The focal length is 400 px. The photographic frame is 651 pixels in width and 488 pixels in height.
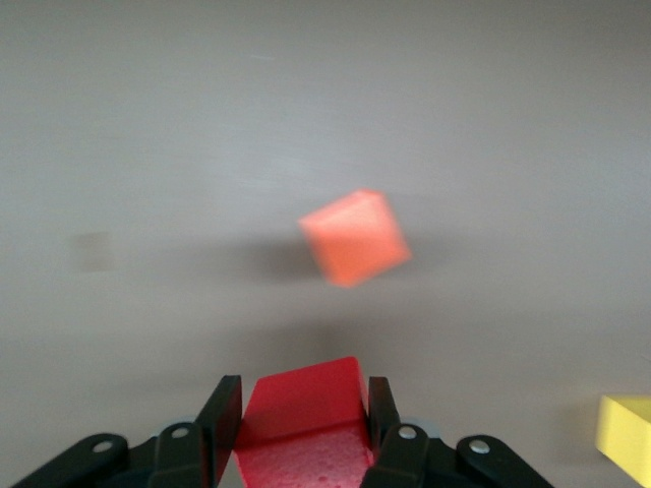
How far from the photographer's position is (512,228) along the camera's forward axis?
12.10 inches

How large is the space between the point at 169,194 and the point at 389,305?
0.611 feet

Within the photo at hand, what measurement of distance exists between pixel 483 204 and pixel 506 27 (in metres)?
0.130

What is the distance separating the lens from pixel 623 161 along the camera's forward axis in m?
0.305

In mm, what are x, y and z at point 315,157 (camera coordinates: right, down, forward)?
(-10, -68, 292)

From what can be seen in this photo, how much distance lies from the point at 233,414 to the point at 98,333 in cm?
20.9

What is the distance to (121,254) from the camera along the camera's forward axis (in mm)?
293

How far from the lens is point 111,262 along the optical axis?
0.964 feet

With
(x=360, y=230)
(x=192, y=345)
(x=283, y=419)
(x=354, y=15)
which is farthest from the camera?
(x=192, y=345)

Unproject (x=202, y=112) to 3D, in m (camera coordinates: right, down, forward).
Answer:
(-0.091, -0.098, 0.284)

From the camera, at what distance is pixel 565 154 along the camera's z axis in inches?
11.89

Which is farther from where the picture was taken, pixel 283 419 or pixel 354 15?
pixel 354 15

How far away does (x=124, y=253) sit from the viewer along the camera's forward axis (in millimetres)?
293

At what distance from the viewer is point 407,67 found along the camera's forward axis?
0.944 feet

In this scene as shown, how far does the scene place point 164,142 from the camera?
28.5 centimetres

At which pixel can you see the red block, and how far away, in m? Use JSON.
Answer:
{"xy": [305, 423], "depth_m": 0.146}

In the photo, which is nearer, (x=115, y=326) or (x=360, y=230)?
(x=360, y=230)

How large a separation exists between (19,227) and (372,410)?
0.966 feet
